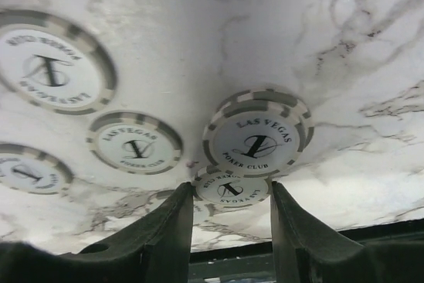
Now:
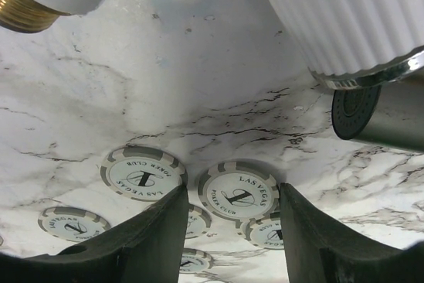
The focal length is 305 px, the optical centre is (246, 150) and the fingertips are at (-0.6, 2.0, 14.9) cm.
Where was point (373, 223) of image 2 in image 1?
[415, 111]
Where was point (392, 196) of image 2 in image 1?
out of view
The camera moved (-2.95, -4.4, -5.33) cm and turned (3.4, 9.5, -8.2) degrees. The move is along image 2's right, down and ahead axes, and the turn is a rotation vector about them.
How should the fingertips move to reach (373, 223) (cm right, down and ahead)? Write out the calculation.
Match in image 1: (415, 111)
Lens distortion: small
With the camera's turn undone = (415, 111) rotated by (-3.4, -9.5, 8.2) degrees = (356, 151)
Shift in y = 151 - 223 = -72 px
Pixels from centre = 151 - 150 = 1 px
Depth = (focal length × move down - pixels from centre × move ahead) / shift = (305 × (-4.4) - 1 × (-5.33)) / (-72) = (-1342 - (-5.33)) / (-72) = -1336.67 / (-72) = 18.6 cm
Right of the camera = (x - centre x) × depth / focal length = (373 - 246) × 18.6 / 305 = 7.7 cm
Down from the camera = (y - centre y) × depth / focal length = (223 - 150) × 18.6 / 305 = 4.5 cm
Offset = (right, down, depth) - fingertips = (7.7, 4.5, 18.6) - (-0.6, 2.0, 14.9) = (8.3, 2.5, 3.7) cm
If I closed now, would that point be between the fingertips? no
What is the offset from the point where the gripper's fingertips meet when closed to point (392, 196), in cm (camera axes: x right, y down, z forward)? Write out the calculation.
Match in image 1: out of view, so can't triangulate
Estimated depth ≈ 16.1 cm
Right of the camera = (x - centre x) × depth / focal length = (392 - 246) × 16.1 / 305 = 7.7 cm
Down from the camera = (y - centre y) × depth / focal length = (196 - 150) × 16.1 / 305 = 2.4 cm
Offset = (right, down, depth) - fingertips = (7.7, 2.4, 16.1) - (-0.6, 2.0, 14.9) = (8.3, 0.4, 1.2) cm
If I closed now, would that point be between the fingertips? no
